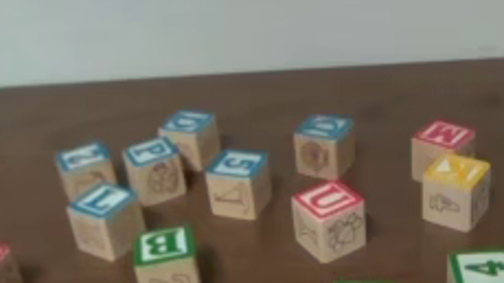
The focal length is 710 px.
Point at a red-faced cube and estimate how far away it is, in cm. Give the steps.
Location: (327, 207)
Endpoints: (326, 183), (333, 259)
Span in pixels = sqrt((333 - 326)**2 + (259 - 183)**2) = 76 px
Physical span ~ 4.3 cm
Depth = focal length * physical span / span in pixels = 710 * 4.3 / 76 = 40.2 cm
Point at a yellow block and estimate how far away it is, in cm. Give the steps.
Location: (459, 172)
Endpoints: (430, 164), (481, 177)
Span in pixels = sqrt((481 - 430)**2 + (177 - 164)**2) = 53 px
Physical span ~ 3.0 cm
Depth = focal length * physical span / span in pixels = 710 * 3.0 / 53 = 40.2 cm
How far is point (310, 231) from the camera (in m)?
0.394
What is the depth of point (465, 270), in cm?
33.5
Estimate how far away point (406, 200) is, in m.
0.441
